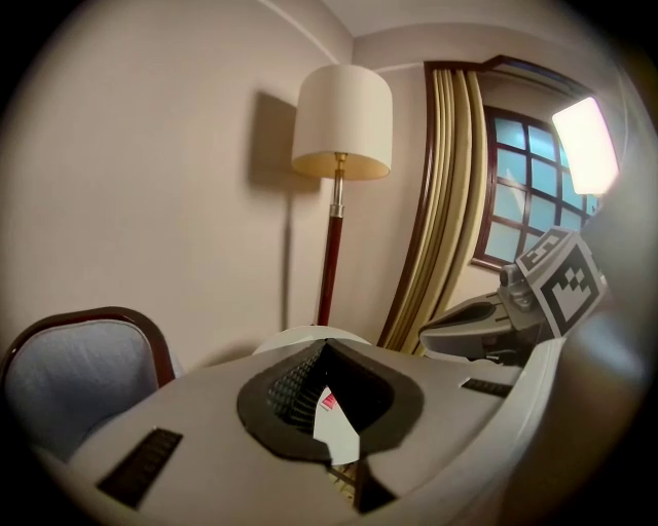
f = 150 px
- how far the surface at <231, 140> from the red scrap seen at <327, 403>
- 92 centimetres.
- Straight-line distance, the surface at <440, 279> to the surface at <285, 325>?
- 102 centimetres.
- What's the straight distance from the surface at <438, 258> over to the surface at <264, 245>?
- 92 centimetres.
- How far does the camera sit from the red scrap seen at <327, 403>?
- 33 centimetres.
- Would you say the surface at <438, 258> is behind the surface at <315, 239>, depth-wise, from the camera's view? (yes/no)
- No.
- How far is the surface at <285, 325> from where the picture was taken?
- 103 centimetres.
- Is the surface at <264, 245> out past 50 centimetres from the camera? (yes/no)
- Yes.
